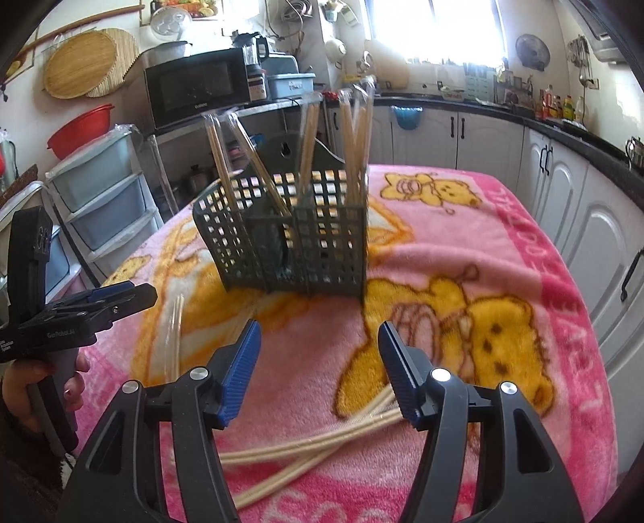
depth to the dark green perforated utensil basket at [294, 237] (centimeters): 22.3
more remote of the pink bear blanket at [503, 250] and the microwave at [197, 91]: microwave
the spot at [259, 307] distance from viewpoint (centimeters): 26.3
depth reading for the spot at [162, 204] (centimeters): 83.9
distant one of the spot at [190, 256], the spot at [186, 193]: spot at [186, 193]
